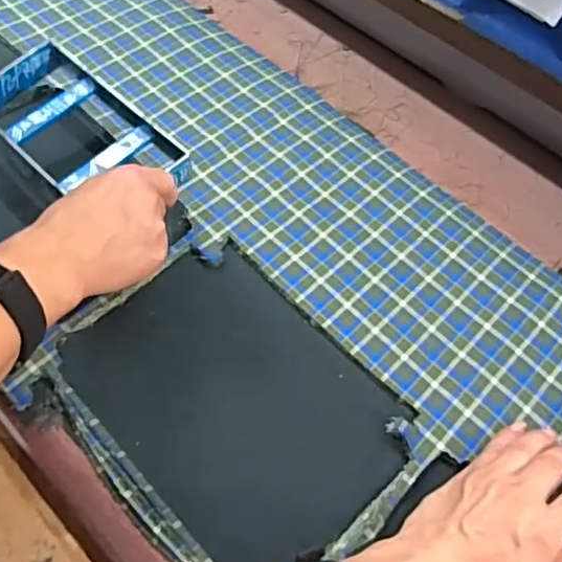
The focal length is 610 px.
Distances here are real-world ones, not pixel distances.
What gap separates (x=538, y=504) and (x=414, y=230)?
0.262 meters

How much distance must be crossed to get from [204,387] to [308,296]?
12.2 centimetres

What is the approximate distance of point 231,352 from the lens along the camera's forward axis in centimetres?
51.1

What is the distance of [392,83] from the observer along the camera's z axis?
715mm

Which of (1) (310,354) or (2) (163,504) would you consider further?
(1) (310,354)

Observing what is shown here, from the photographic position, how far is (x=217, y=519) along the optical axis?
44.4cm

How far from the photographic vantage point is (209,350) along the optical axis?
0.508 meters

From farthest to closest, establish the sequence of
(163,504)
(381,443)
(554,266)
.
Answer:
(554,266)
(381,443)
(163,504)

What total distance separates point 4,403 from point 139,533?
144 mm

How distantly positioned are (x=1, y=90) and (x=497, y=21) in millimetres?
495

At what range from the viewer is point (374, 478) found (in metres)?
0.472

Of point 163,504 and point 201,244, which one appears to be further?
point 201,244

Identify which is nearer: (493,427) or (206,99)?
(493,427)

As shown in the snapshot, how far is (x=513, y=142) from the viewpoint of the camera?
74.3 centimetres

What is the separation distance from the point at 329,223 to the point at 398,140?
158 millimetres

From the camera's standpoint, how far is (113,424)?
0.466m

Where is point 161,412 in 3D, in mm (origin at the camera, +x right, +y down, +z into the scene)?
(-94, 101, 477)

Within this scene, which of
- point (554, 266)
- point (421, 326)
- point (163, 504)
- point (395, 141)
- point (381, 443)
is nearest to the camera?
point (163, 504)

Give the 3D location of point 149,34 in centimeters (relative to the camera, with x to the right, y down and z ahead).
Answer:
(-15.7, -29.4, 69.2)

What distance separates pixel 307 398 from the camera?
1.634 feet

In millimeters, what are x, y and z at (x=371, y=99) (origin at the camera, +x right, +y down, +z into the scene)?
(104, -212, 700)

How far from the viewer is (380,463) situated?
1.568 feet

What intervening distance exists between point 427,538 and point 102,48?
585 millimetres
